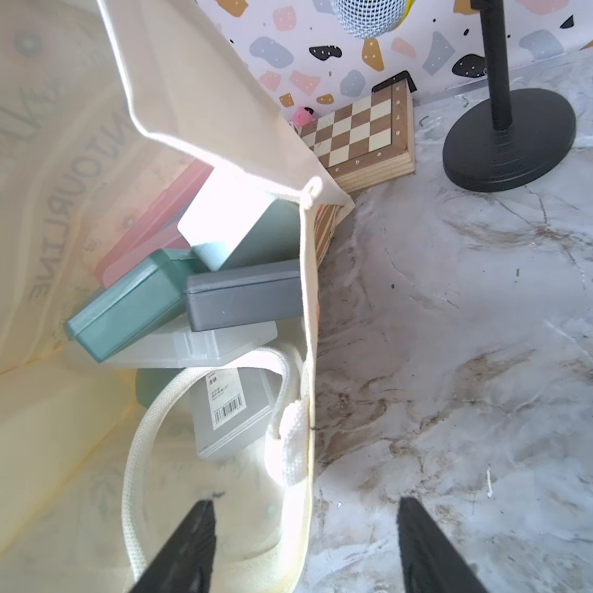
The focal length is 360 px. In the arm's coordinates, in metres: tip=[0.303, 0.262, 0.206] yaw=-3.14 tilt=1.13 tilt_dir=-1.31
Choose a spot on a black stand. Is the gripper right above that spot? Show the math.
Black stand: pixel (502, 151)
Where the gripper would land: (450, 555)
Gap right in the image ~ 0.116 m
Gap up in the image ~ 0.300 m
Image right, in the arm's axes = (cos(yaw), sin(yaw)) = (cos(-3.14), sin(-3.14)) = (-1.000, -0.002)
Image up, in the arm's axes = (-sin(yaw), cos(yaw)) = (0.002, -1.000)
Move = gap right * image right + gap up * image up = 0.116 * (-1.000, -0.002) + 0.300 * (0.002, -1.000) = (-0.115, -0.300) m
Target = tip + move = (0.303, 0.262) + (-0.115, -0.300) = (0.188, -0.038) m
Length of the move = sqrt((-0.115)**2 + (-0.300)**2) = 0.321 m
Lined up (within 0.02 m)? 0.321 >= 0.02, so no
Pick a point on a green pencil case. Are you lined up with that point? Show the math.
Green pencil case: pixel (142, 300)
Where the gripper would land: (450, 555)
Gap right in the image ~ -0.111 m
Gap up in the image ~ 0.109 m
Image right, in the arm's axes = (cos(yaw), sin(yaw)) = (cos(-3.14), sin(-3.14)) = (-1.000, -0.002)
Image up, in the arm's axes = (-sin(yaw), cos(yaw)) = (0.002, -1.000)
Move = gap right * image right + gap up * image up = -0.111 * (-1.000, -0.002) + 0.109 * (0.002, -1.000) = (0.111, -0.109) m
Target = tip + move = (0.303, 0.262) + (0.111, -0.109) = (0.414, 0.153) m
Length of the move = sqrt(0.111**2 + (-0.109)**2) = 0.156 m
Lined up (within 0.02 m)? 0.156 >= 0.02, so no
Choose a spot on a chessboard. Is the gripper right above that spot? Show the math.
Chessboard: pixel (361, 137)
Where the gripper would land: (450, 555)
Gap right in the image ~ -0.009 m
Gap up in the image ~ 0.388 m
Image right, in the arm's axes = (cos(yaw), sin(yaw)) = (cos(-3.14), sin(-3.14)) = (-1.000, -0.002)
Image up, in the arm's axes = (-sin(yaw), cos(yaw)) = (0.002, -1.000)
Move = gap right * image right + gap up * image up = -0.009 * (-1.000, -0.002) + 0.388 * (0.002, -1.000) = (0.010, -0.388) m
Target = tip + move = (0.303, 0.262) + (0.010, -0.388) = (0.313, -0.126) m
Length of the move = sqrt(0.010**2 + (-0.388)**2) = 0.388 m
Lined up (within 0.02 m)? 0.388 >= 0.02, so no
